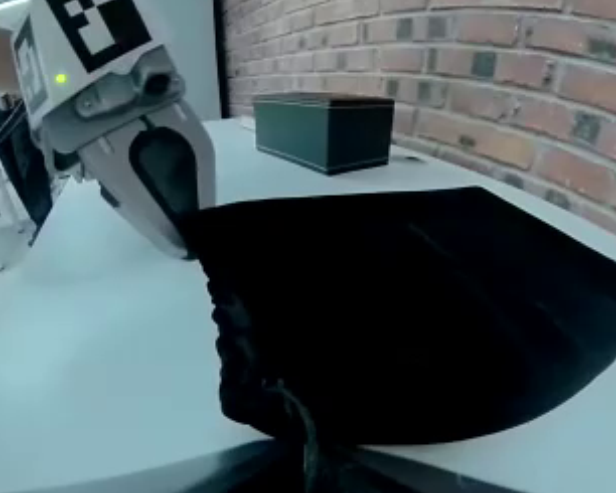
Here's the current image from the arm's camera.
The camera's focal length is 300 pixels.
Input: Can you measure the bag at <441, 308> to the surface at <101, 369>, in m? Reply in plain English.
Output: The real-world distance between the bag at <441, 308> and the surface at <101, 369> is approximately 0.188 metres.
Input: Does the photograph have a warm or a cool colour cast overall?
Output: The photograph has a cool, bluish colour cast.
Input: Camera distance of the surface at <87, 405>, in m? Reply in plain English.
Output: In camera coordinates, the surface at <87, 405> has a depth of 0.115 metres.
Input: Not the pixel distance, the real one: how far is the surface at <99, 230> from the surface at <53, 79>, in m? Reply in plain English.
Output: distance from the surface at <99, 230> to the surface at <53, 79> is roughly 0.167 metres
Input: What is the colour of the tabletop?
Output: The tabletop is white, with a slightly bluish tint.
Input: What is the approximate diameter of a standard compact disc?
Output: About 12 centimetres
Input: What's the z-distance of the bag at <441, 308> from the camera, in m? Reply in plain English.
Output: From the viewpoint of this photo, the bag at <441, 308> is 0.157 metres away.
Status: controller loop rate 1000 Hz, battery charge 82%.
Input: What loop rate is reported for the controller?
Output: 1000 Hz
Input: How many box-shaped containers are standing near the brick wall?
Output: One box
